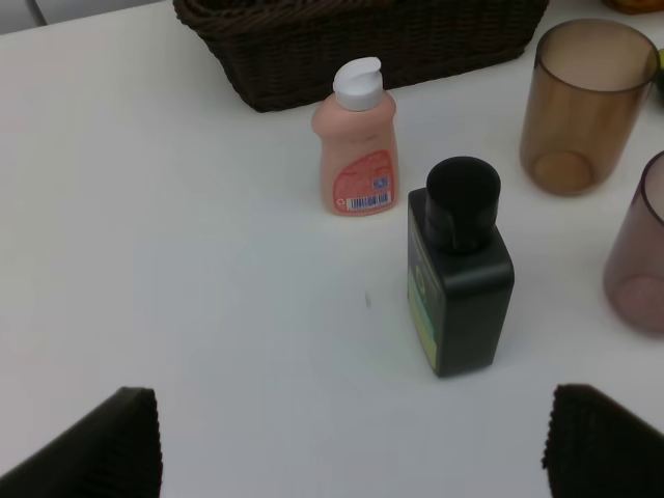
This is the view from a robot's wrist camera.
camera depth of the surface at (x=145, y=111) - 21 inches
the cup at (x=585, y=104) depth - 14 inches
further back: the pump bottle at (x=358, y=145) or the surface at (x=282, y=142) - the surface at (x=282, y=142)
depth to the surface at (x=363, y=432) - 14 inches
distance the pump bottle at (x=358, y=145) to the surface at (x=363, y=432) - 7 inches
